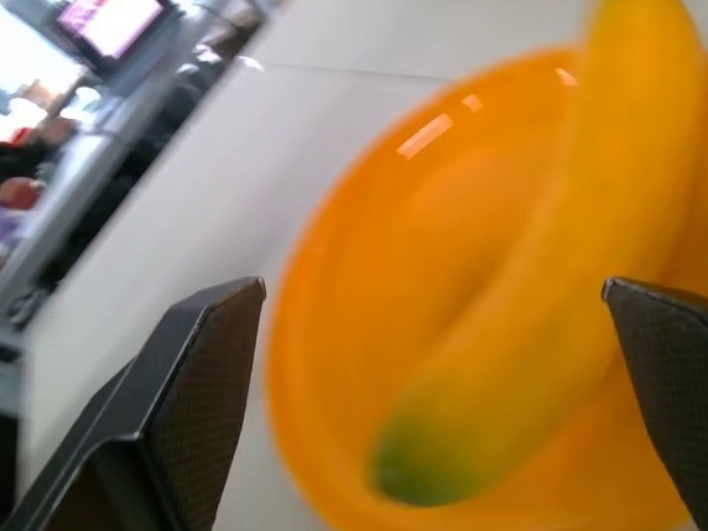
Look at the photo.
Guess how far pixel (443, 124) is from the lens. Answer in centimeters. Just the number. 23.9
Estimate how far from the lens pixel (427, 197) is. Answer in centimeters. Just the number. 23.5
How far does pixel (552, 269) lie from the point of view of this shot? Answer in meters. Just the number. 0.132
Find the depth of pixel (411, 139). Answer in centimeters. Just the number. 24.6
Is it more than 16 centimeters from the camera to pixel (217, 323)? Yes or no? No.
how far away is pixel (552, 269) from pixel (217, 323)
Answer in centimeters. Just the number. 9.5
